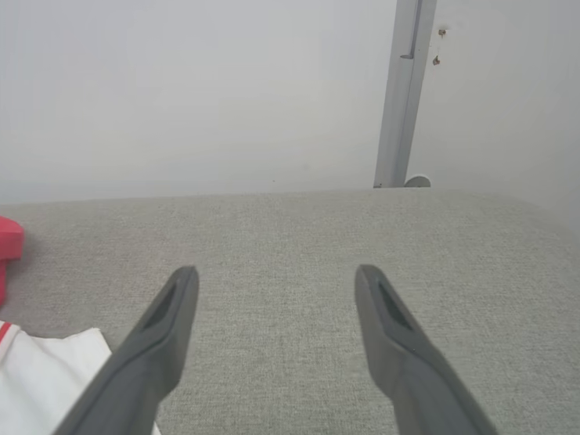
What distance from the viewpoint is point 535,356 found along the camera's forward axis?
24.9 centimetres

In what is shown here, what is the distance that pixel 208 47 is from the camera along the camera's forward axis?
468mm

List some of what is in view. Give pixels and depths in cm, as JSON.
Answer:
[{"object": "vertical white post", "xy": [408, 55], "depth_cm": 54.7}, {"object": "pale wall", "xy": [80, 46], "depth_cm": 44.9}]

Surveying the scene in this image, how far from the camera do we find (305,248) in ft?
1.069

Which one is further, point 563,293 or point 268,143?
point 268,143

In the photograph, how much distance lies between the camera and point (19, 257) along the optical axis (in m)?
0.291

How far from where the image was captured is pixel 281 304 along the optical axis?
272mm

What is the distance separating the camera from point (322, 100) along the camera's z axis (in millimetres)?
523

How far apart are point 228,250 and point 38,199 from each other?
0.405 m

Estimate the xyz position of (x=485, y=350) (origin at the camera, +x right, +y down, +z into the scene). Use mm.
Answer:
(123, 84, 250)

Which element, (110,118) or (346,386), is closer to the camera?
(346,386)

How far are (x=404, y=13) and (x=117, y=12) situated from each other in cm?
36.4

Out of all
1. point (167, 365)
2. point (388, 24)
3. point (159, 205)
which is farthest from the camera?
point (388, 24)

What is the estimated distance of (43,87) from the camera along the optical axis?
469 mm

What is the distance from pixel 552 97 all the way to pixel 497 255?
1.367ft

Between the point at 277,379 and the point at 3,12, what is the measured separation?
0.507 metres

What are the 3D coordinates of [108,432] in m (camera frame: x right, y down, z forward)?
(-0.031, 0.036, 0.063)

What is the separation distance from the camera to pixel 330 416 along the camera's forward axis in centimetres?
20.9
